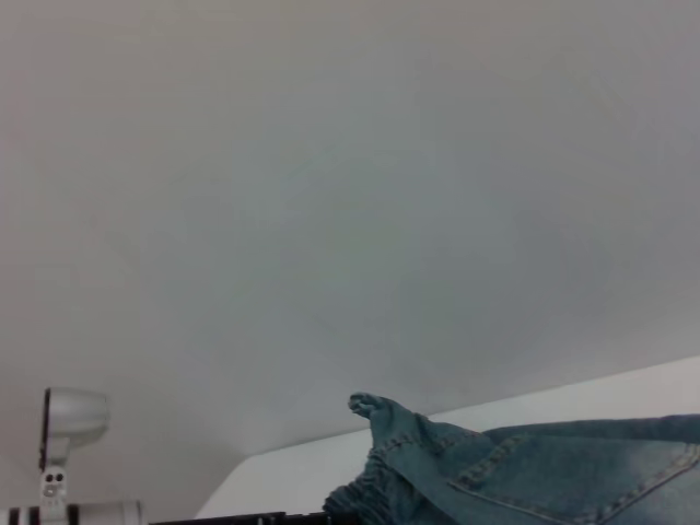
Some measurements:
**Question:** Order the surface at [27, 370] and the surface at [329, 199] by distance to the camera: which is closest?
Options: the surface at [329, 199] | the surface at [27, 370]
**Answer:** the surface at [329, 199]

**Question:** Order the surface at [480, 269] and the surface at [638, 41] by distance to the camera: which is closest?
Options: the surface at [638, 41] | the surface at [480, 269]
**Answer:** the surface at [638, 41]

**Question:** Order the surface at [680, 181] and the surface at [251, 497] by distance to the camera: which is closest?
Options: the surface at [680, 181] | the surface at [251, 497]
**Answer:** the surface at [680, 181]

